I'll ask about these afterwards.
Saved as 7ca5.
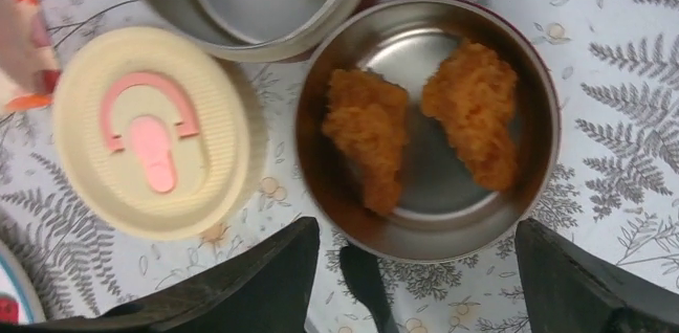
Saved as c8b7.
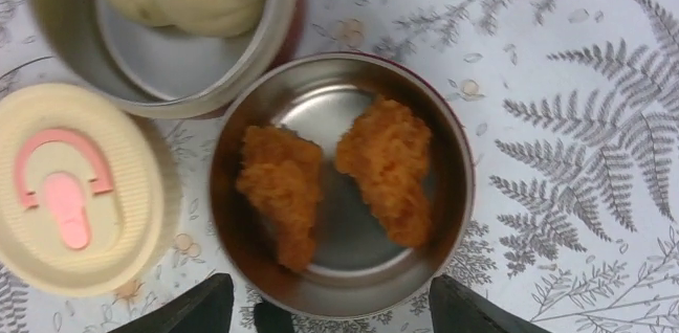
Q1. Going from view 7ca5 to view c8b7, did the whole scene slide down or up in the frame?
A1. down

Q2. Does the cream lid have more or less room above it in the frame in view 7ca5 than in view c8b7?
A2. less

